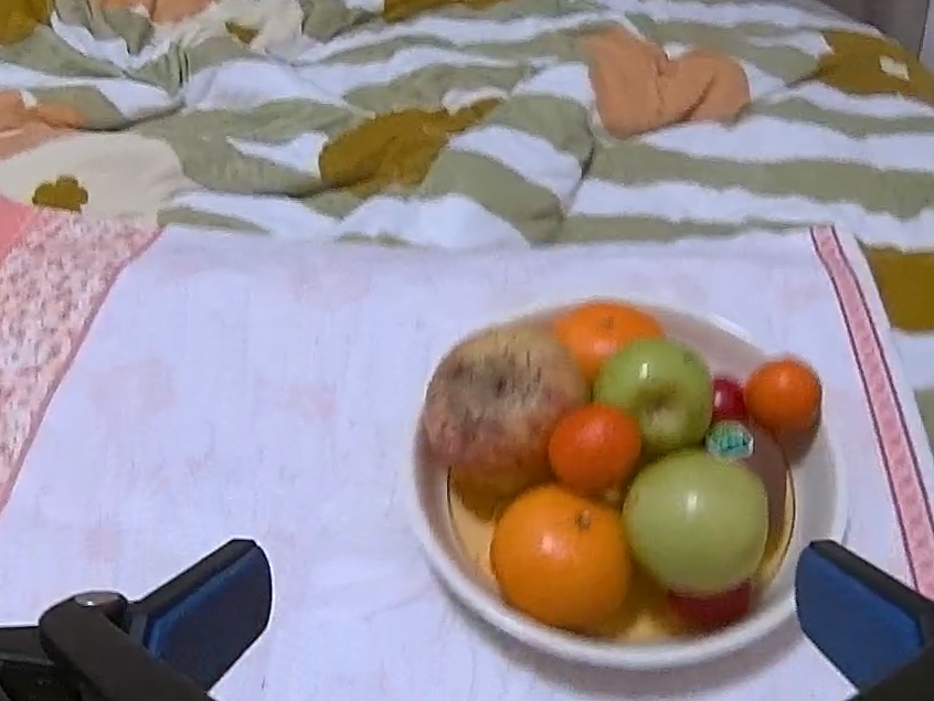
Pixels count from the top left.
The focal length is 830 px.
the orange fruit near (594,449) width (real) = 3.6 centimetres
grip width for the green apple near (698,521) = 5.5 centimetres
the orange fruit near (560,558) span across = 5.8 centimetres
